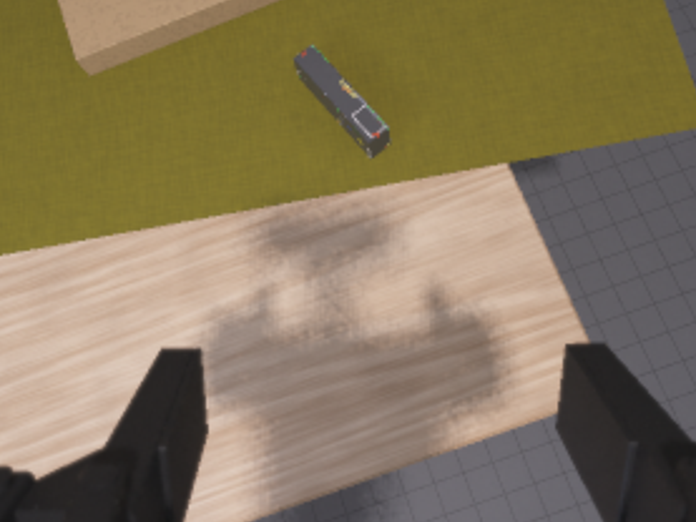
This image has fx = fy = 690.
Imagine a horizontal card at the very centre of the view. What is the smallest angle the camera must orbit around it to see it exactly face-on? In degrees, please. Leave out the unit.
15
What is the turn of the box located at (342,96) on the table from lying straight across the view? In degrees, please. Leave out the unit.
52
